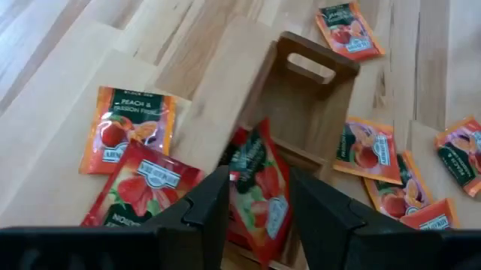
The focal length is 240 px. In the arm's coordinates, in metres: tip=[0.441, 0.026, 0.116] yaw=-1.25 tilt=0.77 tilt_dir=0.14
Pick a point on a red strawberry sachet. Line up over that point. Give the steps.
Red strawberry sachet: pixel (151, 179)
Going straight down, the gripper lands at: (248, 195)
Gap right in the picture ~ -0.067 m
Gap up in the picture ~ 0.020 m
Picture right, in the arm's axes = (cos(yaw), sin(yaw)) = (cos(-1.25), sin(-1.25)) = (0.315, -0.949)
Picture up, in the arm's axes = (-sin(yaw), cos(yaw)) = (0.949, 0.315)
Move = gap right * picture right + gap up * picture up = -0.067 * (0.315, -0.949) + 0.020 * (0.949, 0.315) = (-0.002, 0.070) m
Target = tip + move = (0.441, 0.026) + (-0.002, 0.070) = (0.439, 0.096) m
Distance to move = sqrt((-0.002)**2 + 0.070**2) = 0.070 m
Lined up before moving (within 0.02 m)? 0.070 >= 0.02, so no
